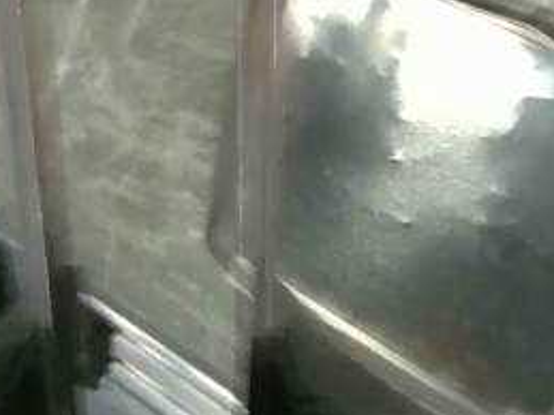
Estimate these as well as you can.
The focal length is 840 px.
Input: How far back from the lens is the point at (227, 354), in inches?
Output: Roughly 19.4 in
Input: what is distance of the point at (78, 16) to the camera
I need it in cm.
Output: Roughly 41.8 cm
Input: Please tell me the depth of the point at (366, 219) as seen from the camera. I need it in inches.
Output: Roughly 15.0 in
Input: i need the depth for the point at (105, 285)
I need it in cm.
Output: Roughly 52.9 cm
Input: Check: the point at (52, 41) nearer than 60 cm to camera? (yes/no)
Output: Yes
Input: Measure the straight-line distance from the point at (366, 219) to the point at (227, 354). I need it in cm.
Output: Roughly 15.5 cm
